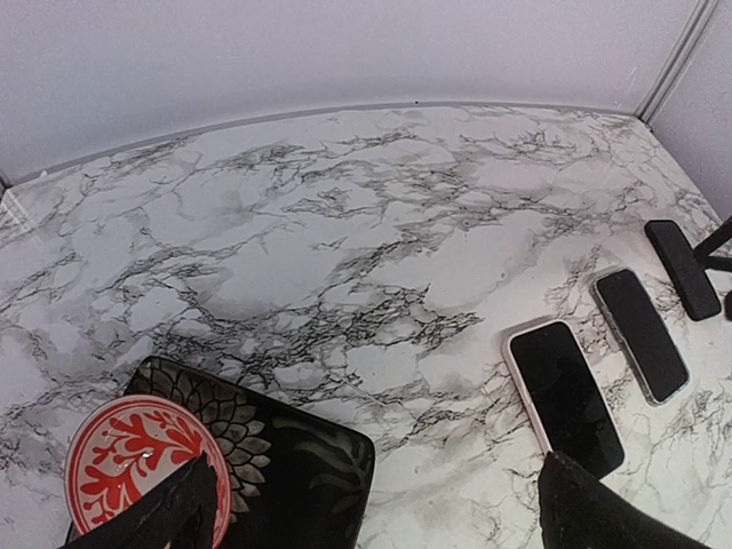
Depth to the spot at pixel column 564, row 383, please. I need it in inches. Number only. 11.7
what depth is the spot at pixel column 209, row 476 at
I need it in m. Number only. 0.091
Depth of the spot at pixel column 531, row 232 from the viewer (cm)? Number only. 39.9
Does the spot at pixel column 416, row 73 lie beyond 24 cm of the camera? Yes.
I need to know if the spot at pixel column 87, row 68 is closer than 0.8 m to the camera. Yes.
